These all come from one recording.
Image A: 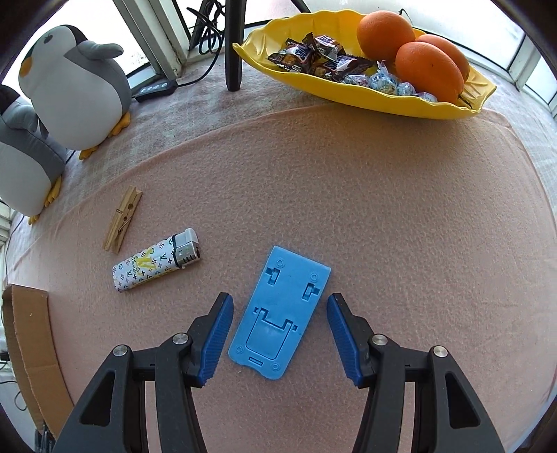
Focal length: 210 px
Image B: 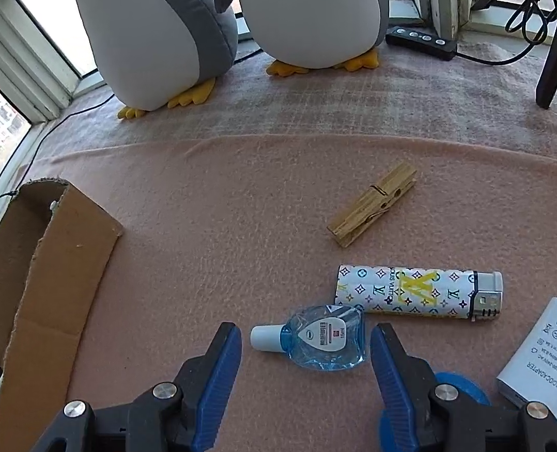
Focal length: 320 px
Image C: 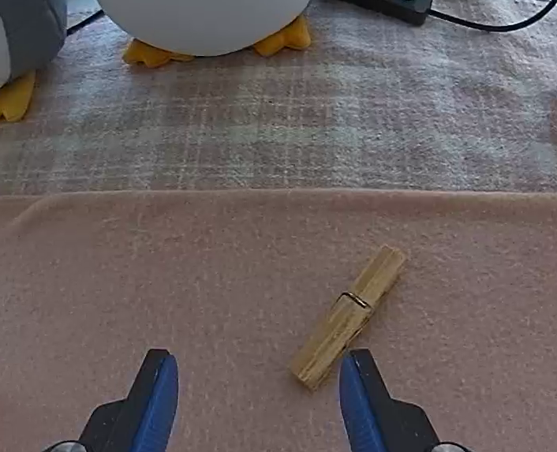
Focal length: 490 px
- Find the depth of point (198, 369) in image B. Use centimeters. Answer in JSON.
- {"result_cm": 8.6}
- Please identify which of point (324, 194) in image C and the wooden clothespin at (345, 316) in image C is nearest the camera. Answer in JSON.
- {"result": "wooden clothespin at (345, 316) in image C"}
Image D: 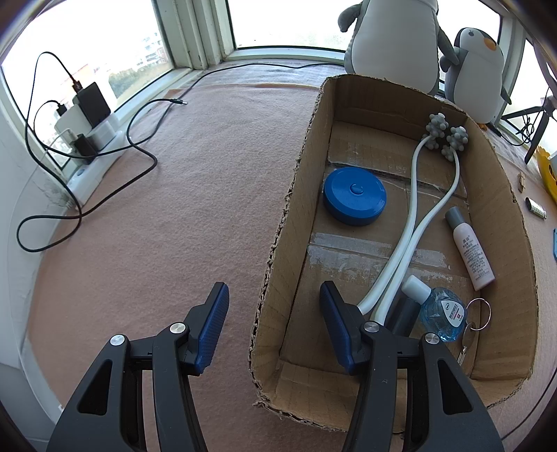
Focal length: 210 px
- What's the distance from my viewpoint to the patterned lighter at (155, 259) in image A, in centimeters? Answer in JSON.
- {"result_cm": 13.1}
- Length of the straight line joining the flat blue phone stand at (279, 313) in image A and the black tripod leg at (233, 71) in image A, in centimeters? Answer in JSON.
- {"result_cm": 22.2}
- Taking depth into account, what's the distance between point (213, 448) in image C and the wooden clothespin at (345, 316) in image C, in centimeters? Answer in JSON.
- {"result_cm": 7.0}
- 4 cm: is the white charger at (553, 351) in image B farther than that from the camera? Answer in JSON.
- {"result": true}
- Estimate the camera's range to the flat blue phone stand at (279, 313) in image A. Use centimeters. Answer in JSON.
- {"result_cm": 12.0}
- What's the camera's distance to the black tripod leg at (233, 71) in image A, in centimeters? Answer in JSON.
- {"result_cm": 16.2}
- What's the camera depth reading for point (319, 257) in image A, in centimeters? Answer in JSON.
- {"result_cm": 13.1}
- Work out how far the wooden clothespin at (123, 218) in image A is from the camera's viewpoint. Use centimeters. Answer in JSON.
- {"result_cm": 14.5}
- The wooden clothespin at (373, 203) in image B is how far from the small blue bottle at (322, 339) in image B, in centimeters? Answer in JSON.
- {"result_cm": 7.5}
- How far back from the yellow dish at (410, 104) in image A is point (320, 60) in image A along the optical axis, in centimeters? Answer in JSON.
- {"result_cm": 5.1}
